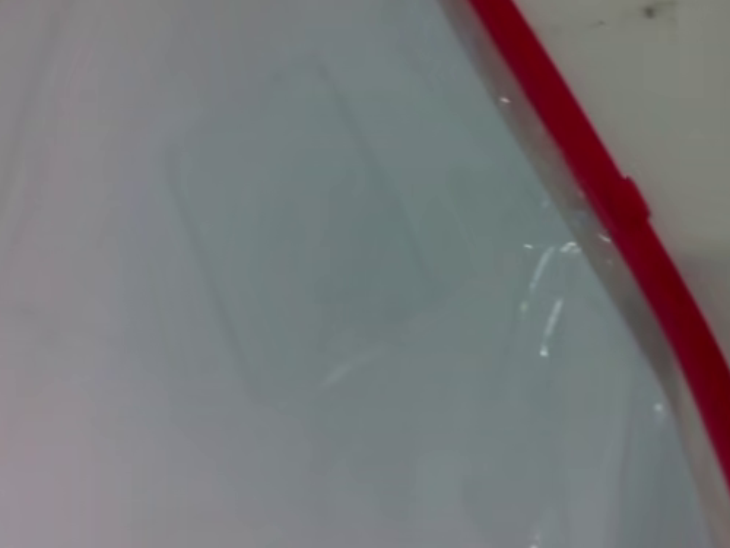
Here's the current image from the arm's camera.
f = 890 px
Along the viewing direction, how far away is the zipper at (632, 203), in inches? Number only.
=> 9.0
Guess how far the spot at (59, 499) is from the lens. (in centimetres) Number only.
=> 28.8
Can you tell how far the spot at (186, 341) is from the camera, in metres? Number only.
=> 0.280
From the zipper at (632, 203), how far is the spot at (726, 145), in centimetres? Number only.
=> 2.7
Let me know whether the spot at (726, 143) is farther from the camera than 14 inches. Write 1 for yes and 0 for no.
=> 0
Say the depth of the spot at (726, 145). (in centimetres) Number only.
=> 22.3
